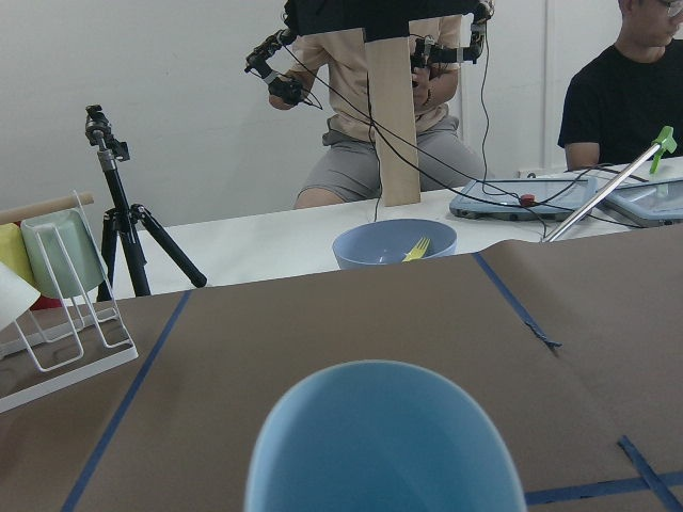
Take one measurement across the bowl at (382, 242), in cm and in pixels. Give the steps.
Physical span: about 19.5 cm
Edge pixels: (333, 249), (455, 233)
Span in pixels = sqrt((455 - 333)^2 + (249 - 233)^2) = 123 px
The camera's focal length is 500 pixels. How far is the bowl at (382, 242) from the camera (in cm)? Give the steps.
Depth = focal length * physical span / span in pixels = 500 * 19.5 / 123 = 79.3 cm
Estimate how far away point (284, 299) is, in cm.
62.8
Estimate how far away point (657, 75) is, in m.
1.488
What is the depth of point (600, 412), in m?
0.379
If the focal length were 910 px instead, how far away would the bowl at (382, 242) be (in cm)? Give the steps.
Depth = focal length * physical span / span in pixels = 910 * 19.5 / 123 = 144.3 cm
